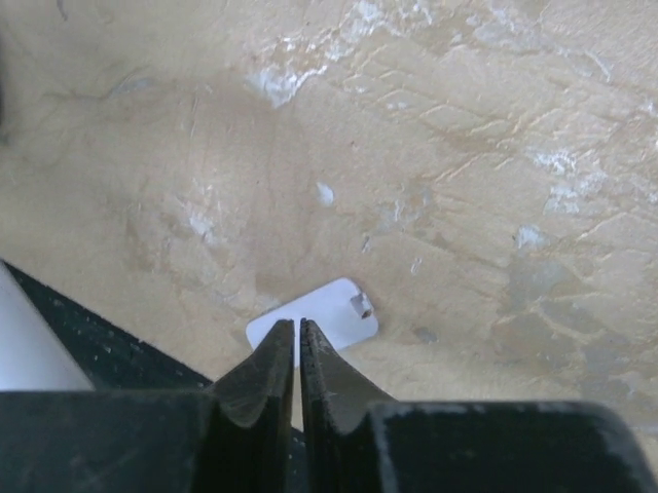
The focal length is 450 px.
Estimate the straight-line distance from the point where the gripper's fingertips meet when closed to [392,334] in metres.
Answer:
0.053

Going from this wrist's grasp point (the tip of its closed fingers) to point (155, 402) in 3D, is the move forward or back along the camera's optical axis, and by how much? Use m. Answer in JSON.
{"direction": "back", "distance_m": 0.115}

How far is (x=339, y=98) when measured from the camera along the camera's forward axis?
0.558ft

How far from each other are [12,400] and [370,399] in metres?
0.060

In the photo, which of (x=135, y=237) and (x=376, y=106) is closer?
(x=376, y=106)

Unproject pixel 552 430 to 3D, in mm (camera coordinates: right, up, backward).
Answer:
(16, -13, -33)

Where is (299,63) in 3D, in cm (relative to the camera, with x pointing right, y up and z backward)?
(-1.1, 7.0, -17.1)

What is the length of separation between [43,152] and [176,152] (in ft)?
0.261

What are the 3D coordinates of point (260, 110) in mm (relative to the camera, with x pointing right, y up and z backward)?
(-28, 55, -180)

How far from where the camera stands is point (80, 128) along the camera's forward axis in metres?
0.206

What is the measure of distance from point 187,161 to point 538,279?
149 millimetres

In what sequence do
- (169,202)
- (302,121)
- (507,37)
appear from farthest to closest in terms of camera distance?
(169,202) > (302,121) > (507,37)

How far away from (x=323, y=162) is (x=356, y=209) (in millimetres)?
22

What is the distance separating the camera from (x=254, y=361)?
0.100 meters

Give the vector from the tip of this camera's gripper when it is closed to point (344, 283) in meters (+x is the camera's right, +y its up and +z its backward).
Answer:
(0.018, 0.013, -0.038)

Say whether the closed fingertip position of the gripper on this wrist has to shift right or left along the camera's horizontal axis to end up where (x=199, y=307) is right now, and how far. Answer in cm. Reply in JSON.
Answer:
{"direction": "left", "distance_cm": 5.0}

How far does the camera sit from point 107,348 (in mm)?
236

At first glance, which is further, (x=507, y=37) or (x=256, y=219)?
(x=256, y=219)

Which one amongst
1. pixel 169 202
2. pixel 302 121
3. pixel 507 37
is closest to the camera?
pixel 507 37

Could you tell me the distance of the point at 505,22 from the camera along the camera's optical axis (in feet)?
0.492

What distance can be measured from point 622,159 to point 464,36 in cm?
6.6

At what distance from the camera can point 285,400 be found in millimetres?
78

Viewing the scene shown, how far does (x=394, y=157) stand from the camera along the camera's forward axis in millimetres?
169

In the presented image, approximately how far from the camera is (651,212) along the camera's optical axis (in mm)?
151

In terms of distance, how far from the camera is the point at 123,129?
0.655ft

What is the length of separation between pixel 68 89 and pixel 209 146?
8.0 centimetres

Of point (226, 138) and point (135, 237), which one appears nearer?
point (226, 138)
